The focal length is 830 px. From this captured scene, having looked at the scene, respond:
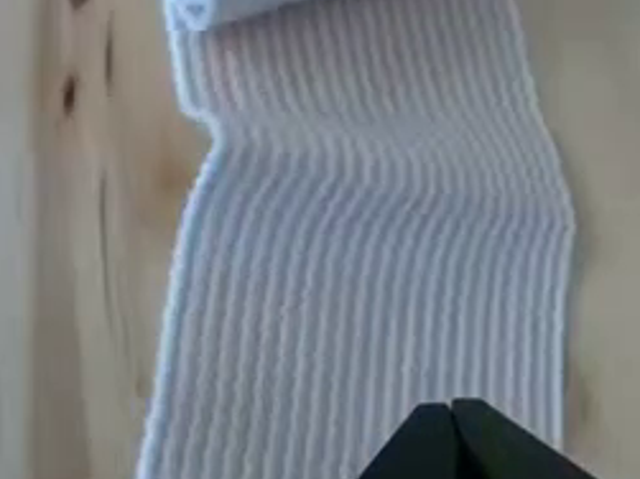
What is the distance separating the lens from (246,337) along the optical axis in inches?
5.85

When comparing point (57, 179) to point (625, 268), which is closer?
point (57, 179)

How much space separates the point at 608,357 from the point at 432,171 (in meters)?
0.05

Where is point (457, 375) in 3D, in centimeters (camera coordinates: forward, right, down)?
(15.5, 2.6, 2.6)

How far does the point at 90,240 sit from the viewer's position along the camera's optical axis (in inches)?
5.83

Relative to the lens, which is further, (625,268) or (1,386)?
(625,268)

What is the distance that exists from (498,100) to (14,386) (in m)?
0.11

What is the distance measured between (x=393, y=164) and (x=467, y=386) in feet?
0.15

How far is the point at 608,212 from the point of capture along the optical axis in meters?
0.17

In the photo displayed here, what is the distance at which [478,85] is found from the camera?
17.9 cm

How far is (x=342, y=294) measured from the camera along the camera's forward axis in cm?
15.5

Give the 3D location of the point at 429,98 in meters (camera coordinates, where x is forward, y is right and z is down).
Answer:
(0.175, 0.023, -0.030)

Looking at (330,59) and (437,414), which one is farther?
(330,59)

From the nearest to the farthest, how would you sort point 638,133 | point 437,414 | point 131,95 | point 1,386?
1. point 437,414
2. point 1,386
3. point 131,95
4. point 638,133

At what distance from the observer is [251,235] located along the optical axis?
0.15m

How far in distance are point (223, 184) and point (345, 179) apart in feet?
0.08

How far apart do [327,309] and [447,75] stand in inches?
2.36

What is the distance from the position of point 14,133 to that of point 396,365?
8.1 cm

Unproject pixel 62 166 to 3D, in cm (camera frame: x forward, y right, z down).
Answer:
(15.2, -4.6, -1.3)

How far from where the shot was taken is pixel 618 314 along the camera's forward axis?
167 mm

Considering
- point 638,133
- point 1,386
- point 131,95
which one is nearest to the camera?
point 1,386

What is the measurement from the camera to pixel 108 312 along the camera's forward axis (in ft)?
0.47

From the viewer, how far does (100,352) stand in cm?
14.2
